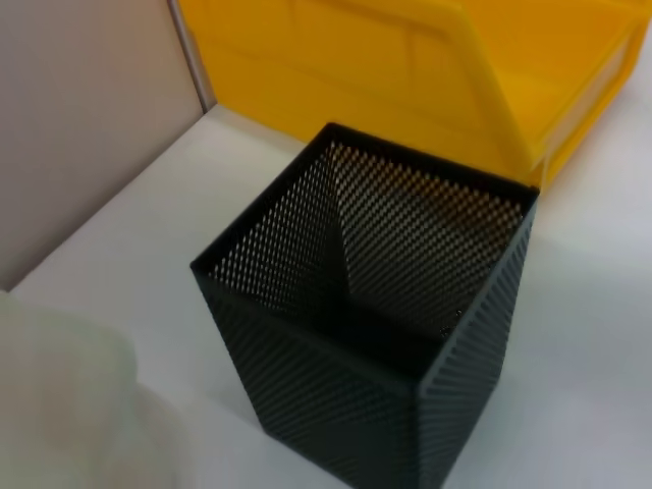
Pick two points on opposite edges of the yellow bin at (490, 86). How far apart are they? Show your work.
True size ≈ 22.3 cm
Opposite edges: (215, 93), (615, 93)
Size in pixels = 615 - 215 = 400 px
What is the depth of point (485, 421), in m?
0.24
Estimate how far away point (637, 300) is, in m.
0.27
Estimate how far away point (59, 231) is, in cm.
33.5
